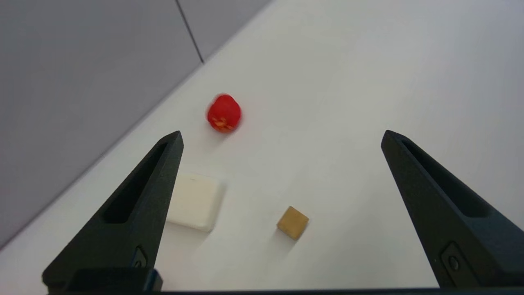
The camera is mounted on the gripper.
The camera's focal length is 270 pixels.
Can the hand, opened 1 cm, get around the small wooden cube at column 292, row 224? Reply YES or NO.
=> NO.
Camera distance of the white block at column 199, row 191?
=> 32.2 cm.
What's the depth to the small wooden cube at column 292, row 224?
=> 30.5 cm.
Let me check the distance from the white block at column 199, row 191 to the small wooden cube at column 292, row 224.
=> 11.8 cm.
